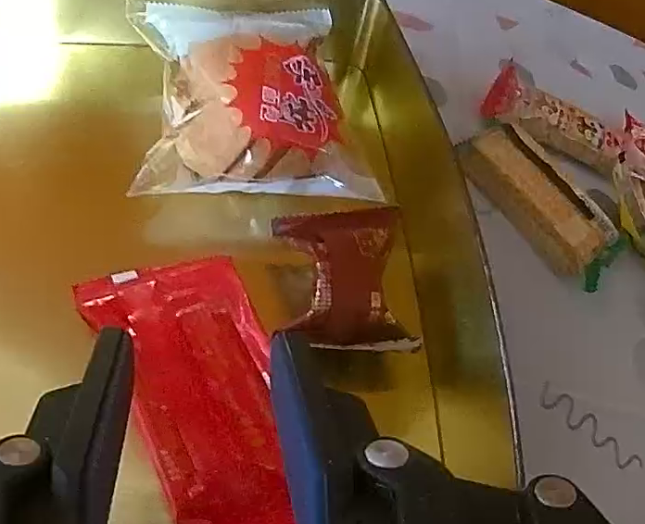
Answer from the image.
Question: Work out how far the point at 217,126 is from the camera's viewpoint.
(1) 11.3cm (2) 21.8cm (3) 5.9cm (4) 41.9cm
Answer: 2

Question: Work out how far the point at 312,40 is from the camera's viewpoint.
(1) 56.0cm (2) 11.7cm (3) 25.6cm
Answer: 3

Question: Work out how far the point at 101,285 is from the camera's viewpoint.
(1) 20.5cm (2) 4.9cm (3) 10.0cm
Answer: 1

Question: Work out how far the point at 618,170 is from the camera's viewpoint.
(1) 16.8cm (2) 31.3cm
Answer: 2

Question: Work out how far the point at 582,448 is from the camera's viewpoint.
(1) 22.2cm (2) 74.5cm (3) 40.7cm (4) 136.4cm
Answer: 1

Question: Work out how far the point at 276,37 is from the camera's viewpoint.
(1) 51.9cm (2) 24.3cm (3) 11.4cm
Answer: 2

Question: Where along the depth axis is the point at 180,293, counting from the camera?
(1) 94.4cm (2) 44.2cm (3) 20.7cm
Answer: 3

